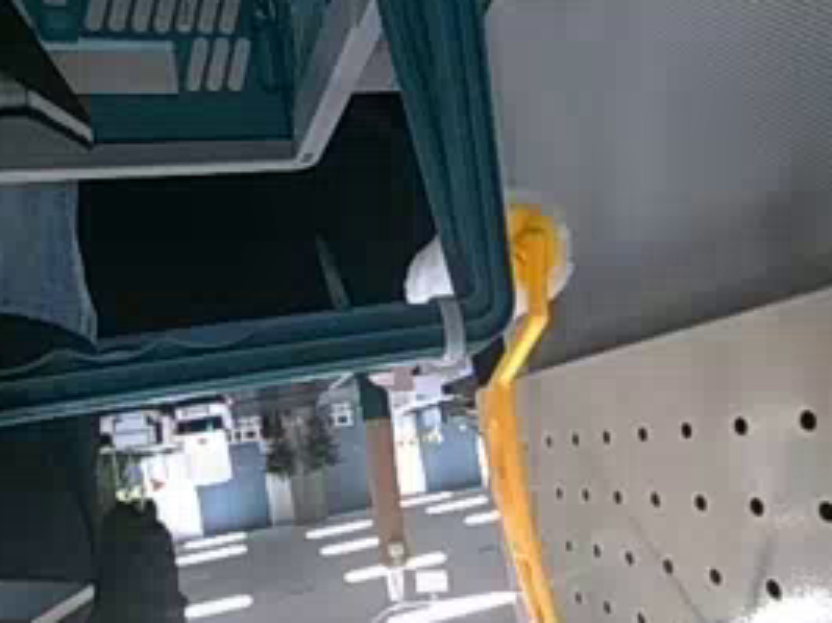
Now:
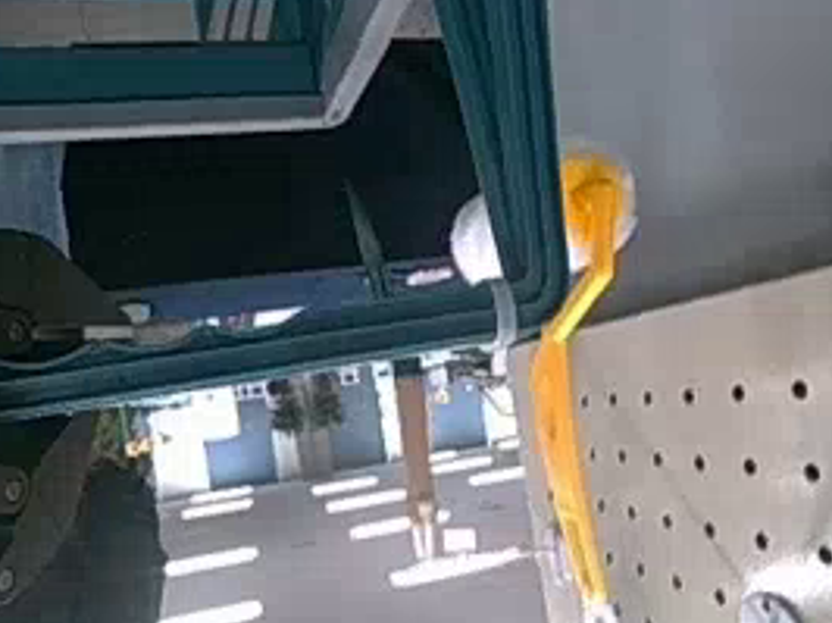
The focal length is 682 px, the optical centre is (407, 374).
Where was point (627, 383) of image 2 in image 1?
[587, 423]
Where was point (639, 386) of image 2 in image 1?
[598, 426]
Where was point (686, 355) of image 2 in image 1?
[637, 394]
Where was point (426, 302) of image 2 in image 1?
moved
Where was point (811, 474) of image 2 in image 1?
[756, 508]
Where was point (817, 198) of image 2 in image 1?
[753, 241]
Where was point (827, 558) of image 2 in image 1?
[774, 592]
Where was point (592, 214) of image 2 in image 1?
[527, 263]
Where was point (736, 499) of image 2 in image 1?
[690, 535]
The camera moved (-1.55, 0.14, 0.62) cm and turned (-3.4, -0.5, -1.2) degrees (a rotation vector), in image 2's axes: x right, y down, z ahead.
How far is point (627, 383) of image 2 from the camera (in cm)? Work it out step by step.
Match in image 1: (587, 423)
Lens distortion: small
With the camera's turn undone = (587, 423) rotated by (3.4, 0.5, 1.2) degrees = (592, 386)
Parallax in x = 592 - 627 = -35 px
Pixels from centre = 592 - 407 = 185 px
Depth = (focal length * move right - pixels from centre * move ahead) / parallax = (682 * (-1.55) - 185 * 0.62) / (-35) = (-1057.1 - 114.7) / (-35) = -1171.8 / (-35) = 33.5 cm
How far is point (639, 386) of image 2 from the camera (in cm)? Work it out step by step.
Match in image 1: (598, 426)
Lens distortion: small
With the camera's turn undone = (598, 426) rotated by (3.4, 0.5, 1.2) degrees = (603, 390)
Parallax in x = 603 - 639 = -36 px
Pixels from centre = 603 - 407 = 196 px
Depth = (focal length * move right - pixels from centre * move ahead) / parallax = (682 * (-1.55) - 196 * 0.62) / (-36) = (-1057.1 - 121.52) / (-36) = -1178.62 / (-36) = 32.7 cm
